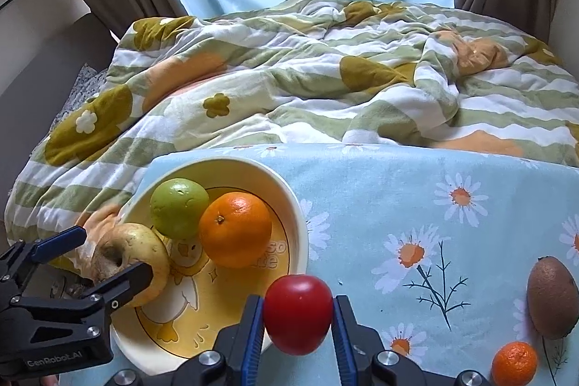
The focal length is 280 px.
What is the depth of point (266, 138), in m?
0.494
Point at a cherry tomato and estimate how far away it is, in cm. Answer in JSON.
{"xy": [298, 302], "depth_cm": 11.0}
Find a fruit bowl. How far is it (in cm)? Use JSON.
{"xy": [203, 296], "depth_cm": 22.7}
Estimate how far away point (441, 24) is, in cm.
61.6
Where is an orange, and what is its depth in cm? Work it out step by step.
Location: (234, 229)
Endpoints: (235, 192), (235, 267)
Size in pixels = 267 - 192 = 75 px
Actual size ≈ 5.7 cm
Depth = focal length * actual size / size in pixels = 280 * 5.7 / 75 = 21.3 cm
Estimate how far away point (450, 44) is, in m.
0.523
